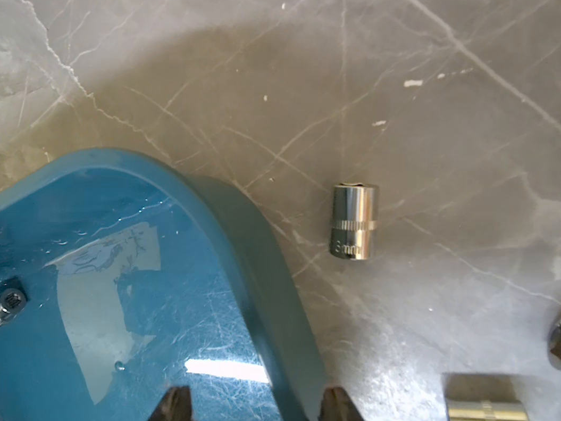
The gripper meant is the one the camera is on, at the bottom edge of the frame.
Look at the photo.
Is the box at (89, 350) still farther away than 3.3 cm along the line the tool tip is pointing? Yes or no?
yes

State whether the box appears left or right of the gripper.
Looks like left.

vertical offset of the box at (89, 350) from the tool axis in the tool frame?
Move the gripper 7.0 cm down.

